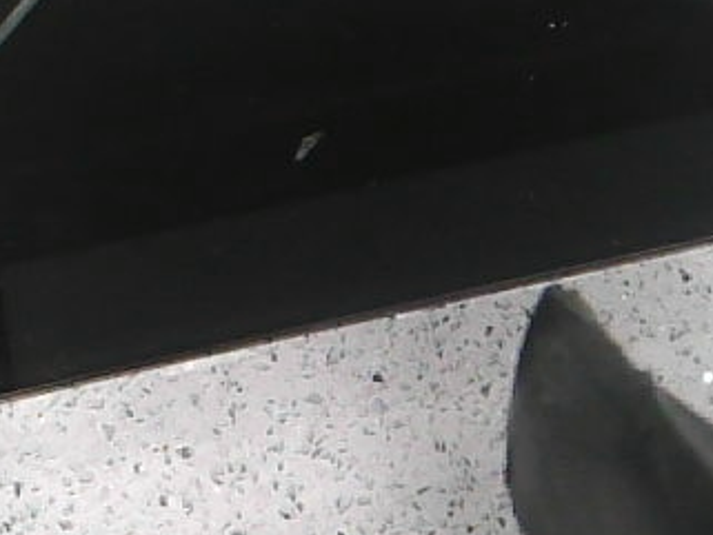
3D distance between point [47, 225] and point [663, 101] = 16.0 cm
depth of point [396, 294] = 26.5 cm
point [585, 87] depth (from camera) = 28.8 cm
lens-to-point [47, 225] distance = 26.4 cm
